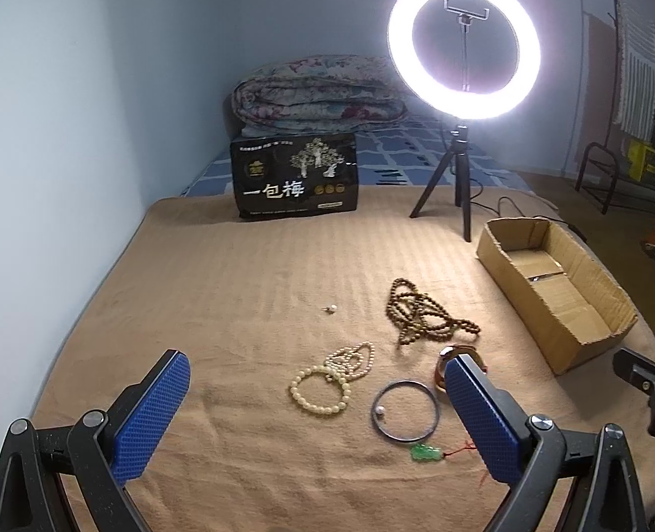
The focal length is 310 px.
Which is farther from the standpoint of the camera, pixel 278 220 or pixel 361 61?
pixel 361 61

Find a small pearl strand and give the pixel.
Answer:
(354, 358)

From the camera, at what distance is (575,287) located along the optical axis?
389mm

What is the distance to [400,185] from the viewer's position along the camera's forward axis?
26.61 inches

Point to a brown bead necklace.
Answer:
[422, 313]

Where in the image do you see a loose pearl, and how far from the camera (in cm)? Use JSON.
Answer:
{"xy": [332, 308], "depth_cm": 39.0}

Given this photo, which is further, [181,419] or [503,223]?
[503,223]

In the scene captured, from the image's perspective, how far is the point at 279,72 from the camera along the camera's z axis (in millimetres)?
996

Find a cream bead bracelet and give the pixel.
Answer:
(320, 391)

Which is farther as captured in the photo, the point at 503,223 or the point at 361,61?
the point at 361,61

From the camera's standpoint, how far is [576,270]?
15.25 inches

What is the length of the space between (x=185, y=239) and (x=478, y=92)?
58.4 centimetres

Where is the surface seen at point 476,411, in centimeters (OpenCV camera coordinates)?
(4.8, 4.6, 8.2)

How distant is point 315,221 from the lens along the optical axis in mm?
570

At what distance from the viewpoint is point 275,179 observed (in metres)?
0.545

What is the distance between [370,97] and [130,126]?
0.902 metres

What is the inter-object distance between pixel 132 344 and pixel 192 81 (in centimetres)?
83.5

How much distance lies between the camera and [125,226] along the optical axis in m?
0.526

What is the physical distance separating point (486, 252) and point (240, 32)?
1556 millimetres

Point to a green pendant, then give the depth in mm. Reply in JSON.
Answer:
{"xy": [425, 452], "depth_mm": 239}

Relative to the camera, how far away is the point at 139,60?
487mm

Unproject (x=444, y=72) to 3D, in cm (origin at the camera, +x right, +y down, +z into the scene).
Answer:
(19.2, -31.1, 39.8)

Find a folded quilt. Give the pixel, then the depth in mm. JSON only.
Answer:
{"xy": [318, 92], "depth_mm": 1067}
